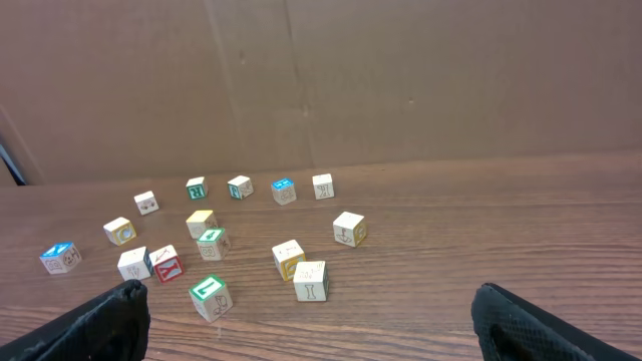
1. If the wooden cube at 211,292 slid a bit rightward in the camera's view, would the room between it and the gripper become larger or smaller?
smaller
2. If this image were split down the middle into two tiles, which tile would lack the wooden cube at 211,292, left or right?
right
